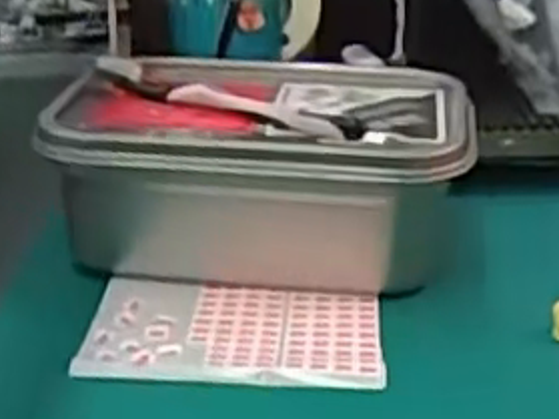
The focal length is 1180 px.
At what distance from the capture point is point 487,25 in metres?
0.880

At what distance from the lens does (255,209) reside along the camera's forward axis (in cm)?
63.4

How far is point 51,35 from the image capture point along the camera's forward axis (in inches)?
45.54

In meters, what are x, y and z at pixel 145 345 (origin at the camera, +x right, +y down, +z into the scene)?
(-0.068, 0.069, 0.599)

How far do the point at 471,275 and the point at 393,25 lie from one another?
39.1 cm

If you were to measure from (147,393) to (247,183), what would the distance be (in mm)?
123

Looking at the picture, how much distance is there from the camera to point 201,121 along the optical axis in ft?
2.130

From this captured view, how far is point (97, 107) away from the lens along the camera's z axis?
0.687 meters

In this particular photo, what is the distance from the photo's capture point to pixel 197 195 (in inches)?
24.99

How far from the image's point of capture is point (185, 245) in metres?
0.648

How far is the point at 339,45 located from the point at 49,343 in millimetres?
429

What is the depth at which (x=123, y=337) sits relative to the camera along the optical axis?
0.608 m

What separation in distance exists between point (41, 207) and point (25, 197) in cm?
2.3

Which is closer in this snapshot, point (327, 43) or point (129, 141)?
point (129, 141)

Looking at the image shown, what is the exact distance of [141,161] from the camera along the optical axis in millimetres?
612

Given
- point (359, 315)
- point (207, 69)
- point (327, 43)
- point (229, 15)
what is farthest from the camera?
point (327, 43)

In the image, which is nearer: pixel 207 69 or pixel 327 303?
pixel 327 303

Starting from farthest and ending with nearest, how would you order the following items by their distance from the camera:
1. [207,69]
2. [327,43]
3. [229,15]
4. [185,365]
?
1. [327,43]
2. [229,15]
3. [207,69]
4. [185,365]

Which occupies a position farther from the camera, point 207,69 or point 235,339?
point 207,69

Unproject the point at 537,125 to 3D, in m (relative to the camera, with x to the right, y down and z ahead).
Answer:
(0.172, -0.056, 0.786)

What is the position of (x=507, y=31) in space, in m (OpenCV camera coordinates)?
(0.167, -0.131, 0.862)

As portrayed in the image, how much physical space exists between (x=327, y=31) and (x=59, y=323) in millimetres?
407

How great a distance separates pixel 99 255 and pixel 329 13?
351 millimetres
